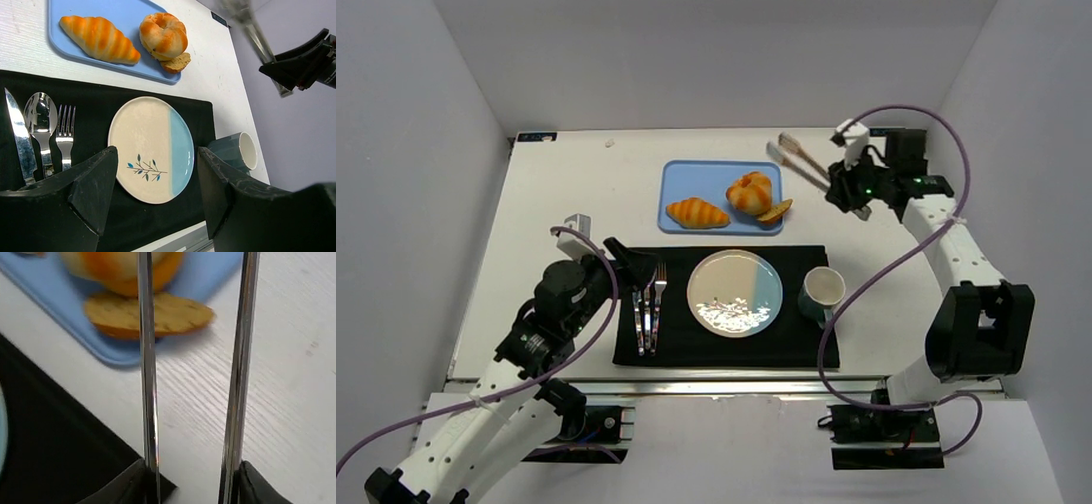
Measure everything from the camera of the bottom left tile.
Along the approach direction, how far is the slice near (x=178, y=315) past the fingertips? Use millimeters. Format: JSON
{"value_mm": 172}
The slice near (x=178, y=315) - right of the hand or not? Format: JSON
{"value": false}
